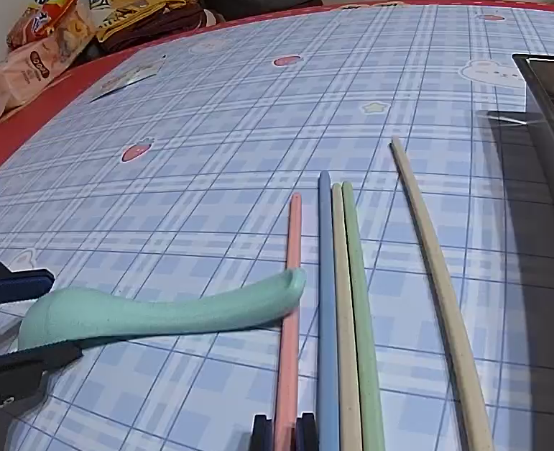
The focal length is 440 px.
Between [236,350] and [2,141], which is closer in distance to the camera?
[236,350]

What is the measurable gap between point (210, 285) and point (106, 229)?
3.91 inches

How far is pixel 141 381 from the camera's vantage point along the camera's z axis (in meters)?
0.155

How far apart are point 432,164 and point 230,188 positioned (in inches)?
4.21

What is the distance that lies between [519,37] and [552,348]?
13.21 inches

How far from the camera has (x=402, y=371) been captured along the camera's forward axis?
0.131 metres

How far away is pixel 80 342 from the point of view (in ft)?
0.594

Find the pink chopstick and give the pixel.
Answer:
(287, 331)

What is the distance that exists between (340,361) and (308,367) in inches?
0.46

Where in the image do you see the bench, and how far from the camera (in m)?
(177, 138), 0.316 m

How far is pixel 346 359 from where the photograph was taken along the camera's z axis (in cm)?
13.7

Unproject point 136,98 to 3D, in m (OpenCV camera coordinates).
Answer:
(-0.142, -0.135, 0.430)

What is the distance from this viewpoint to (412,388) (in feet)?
0.412

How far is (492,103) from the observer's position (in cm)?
24.9

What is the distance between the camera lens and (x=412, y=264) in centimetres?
16.5

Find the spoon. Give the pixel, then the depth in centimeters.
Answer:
(169, 313), 17.0 centimeters

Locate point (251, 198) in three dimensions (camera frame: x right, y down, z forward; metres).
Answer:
(-0.013, -0.014, 0.227)

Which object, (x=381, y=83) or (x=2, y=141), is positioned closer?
(x=381, y=83)

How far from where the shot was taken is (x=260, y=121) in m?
0.296

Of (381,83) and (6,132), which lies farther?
(6,132)
